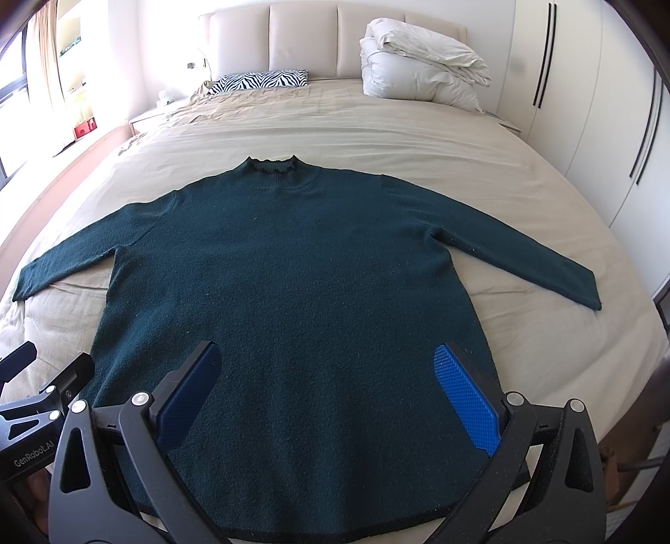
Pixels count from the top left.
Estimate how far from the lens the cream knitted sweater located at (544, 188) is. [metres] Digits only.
not in the image
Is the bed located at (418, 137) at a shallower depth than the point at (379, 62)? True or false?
true
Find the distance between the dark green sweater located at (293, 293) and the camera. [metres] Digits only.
0.273
